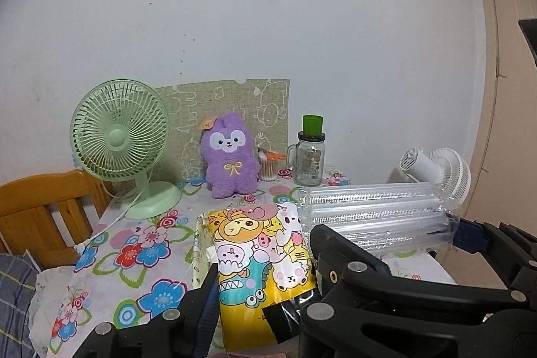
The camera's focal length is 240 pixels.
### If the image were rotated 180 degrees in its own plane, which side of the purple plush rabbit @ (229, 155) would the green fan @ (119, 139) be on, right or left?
right

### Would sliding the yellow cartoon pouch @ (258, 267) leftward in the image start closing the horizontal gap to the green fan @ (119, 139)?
yes

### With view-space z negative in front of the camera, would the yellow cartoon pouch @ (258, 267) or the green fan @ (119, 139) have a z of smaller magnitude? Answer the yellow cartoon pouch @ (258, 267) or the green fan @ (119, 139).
the yellow cartoon pouch

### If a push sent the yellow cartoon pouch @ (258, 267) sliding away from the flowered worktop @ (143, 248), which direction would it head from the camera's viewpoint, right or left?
right

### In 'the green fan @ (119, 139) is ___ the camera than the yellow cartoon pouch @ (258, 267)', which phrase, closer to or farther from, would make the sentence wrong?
closer to

